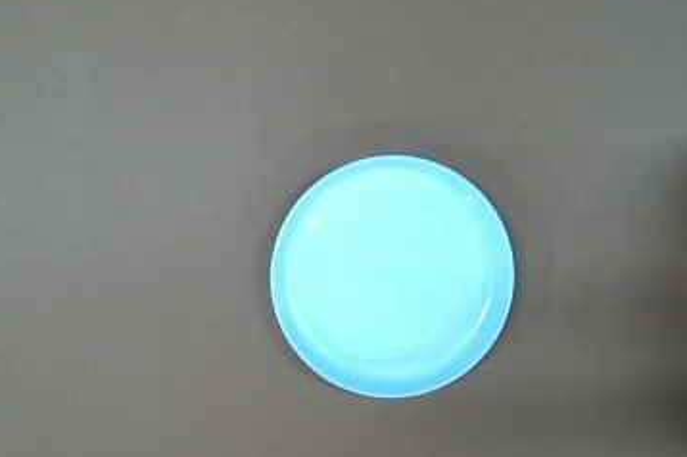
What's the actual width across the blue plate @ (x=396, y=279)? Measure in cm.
roughly 18.8 centimeters
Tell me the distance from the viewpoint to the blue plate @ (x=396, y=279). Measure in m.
roughly 0.583 meters
